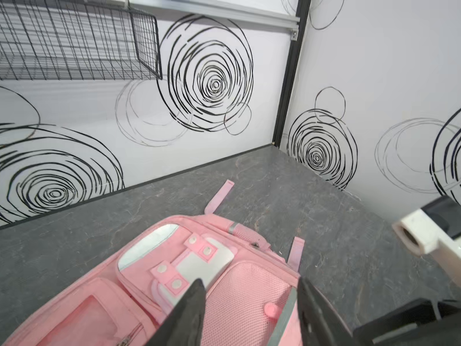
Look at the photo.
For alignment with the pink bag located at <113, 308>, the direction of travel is left.
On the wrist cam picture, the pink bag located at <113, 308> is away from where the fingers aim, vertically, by 16.9 cm down.
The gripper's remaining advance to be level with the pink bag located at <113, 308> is 9.4 cm.
